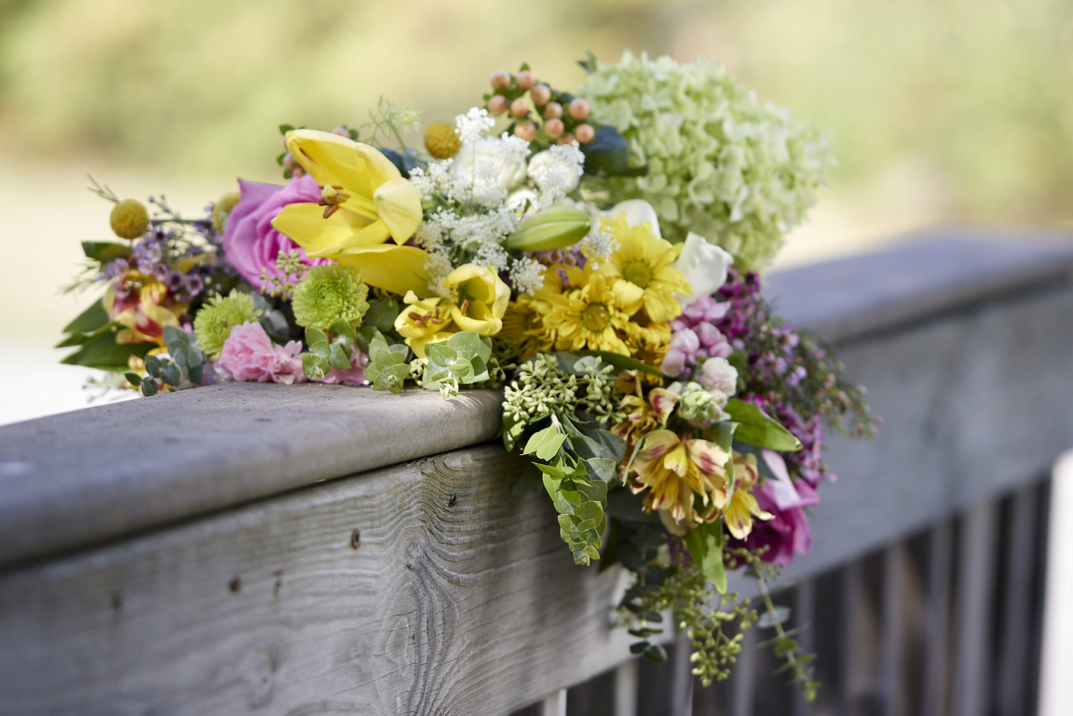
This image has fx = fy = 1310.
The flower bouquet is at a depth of 640 mm.
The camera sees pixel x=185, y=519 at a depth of 494 mm.
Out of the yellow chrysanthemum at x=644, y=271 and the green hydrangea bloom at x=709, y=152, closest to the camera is the yellow chrysanthemum.
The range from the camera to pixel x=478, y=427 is 607 mm.
